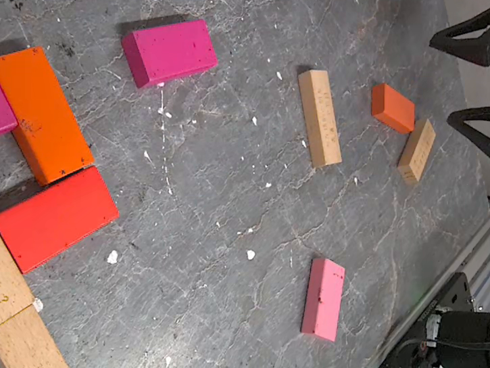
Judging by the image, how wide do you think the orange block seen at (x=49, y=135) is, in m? 0.027
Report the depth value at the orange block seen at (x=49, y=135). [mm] 232
